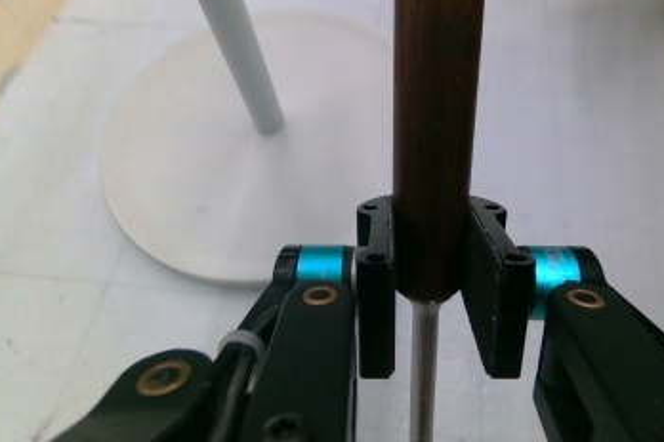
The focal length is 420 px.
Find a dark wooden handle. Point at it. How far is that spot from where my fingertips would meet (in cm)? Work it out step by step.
Where the fingertips would meet: pixel (422, 240), depth ≈ 11.4 cm
Dark wooden handle: pixel (439, 10), depth ≈ 7.6 cm
Ahead = object depth - fingertip depth = 7.6 - 11.4 = -3.8 cm
Right of the fingertips ≈ 0.0 cm
Down from the fingertips ≈ -4.5 cm
Distance = √(ahead² + right² + down²) = √((-3.8)² + 0.0² + (-4.5)²) = 5.9 cm
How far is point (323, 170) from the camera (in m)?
0.245
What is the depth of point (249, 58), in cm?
20.9
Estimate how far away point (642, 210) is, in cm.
24.3
